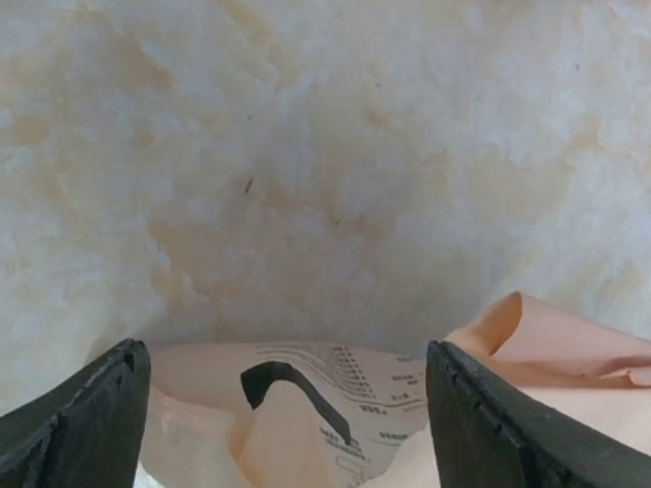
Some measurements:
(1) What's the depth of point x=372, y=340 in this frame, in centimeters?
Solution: The camera is 38.8 cm from point x=372, y=340.
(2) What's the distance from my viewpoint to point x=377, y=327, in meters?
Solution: 0.388 m or so.
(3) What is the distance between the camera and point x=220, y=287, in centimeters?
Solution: Estimated at 34.2 cm.
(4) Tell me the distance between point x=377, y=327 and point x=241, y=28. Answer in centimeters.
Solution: Close to 18.1 cm.
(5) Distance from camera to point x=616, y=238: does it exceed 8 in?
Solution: Yes
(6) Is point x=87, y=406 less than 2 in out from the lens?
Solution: No
